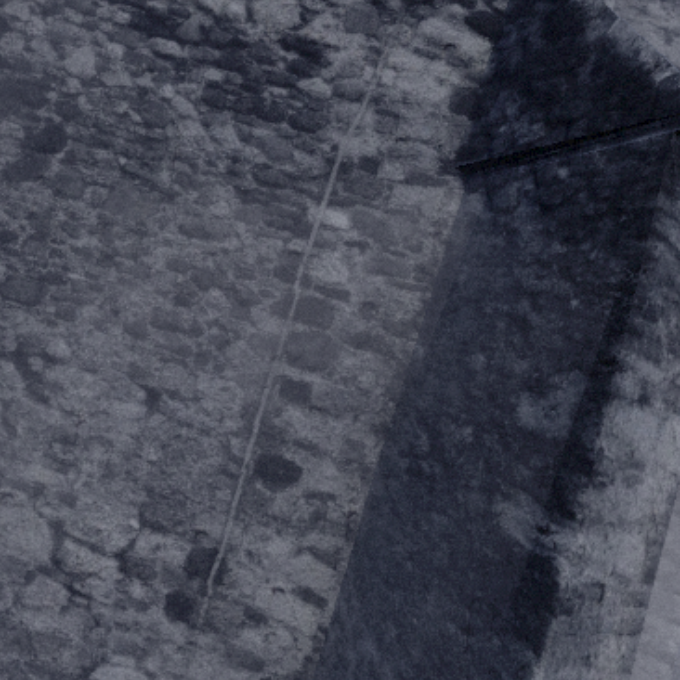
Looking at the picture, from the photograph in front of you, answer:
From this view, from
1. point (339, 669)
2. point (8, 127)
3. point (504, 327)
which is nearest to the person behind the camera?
point (504, 327)

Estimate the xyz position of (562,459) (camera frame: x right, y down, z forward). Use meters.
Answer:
(0.90, 0.48, 2.37)

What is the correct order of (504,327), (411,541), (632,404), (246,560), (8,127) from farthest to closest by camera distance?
(8,127), (246,560), (411,541), (504,327), (632,404)

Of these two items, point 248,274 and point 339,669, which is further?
point 248,274

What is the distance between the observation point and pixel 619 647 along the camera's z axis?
246 cm

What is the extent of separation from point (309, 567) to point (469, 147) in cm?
272

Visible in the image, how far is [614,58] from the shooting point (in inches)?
104

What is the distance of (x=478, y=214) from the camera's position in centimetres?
342

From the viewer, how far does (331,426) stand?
3.70m

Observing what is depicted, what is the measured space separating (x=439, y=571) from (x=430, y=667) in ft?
1.32

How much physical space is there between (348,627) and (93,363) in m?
2.22

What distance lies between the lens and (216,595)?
3.74m

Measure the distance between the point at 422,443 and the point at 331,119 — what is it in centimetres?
214

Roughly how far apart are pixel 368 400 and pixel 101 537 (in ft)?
5.99

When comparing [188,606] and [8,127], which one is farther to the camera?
[8,127]

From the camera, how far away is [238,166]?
153 inches

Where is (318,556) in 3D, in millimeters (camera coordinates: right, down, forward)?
(-108, 1271, 3667)

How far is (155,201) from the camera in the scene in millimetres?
3953

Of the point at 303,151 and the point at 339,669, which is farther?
the point at 303,151

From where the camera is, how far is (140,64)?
4.03 m

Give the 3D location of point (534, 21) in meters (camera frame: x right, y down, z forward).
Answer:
(1.15, -1.89, 3.30)

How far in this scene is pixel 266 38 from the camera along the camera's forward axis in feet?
12.8

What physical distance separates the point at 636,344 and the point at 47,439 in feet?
11.4
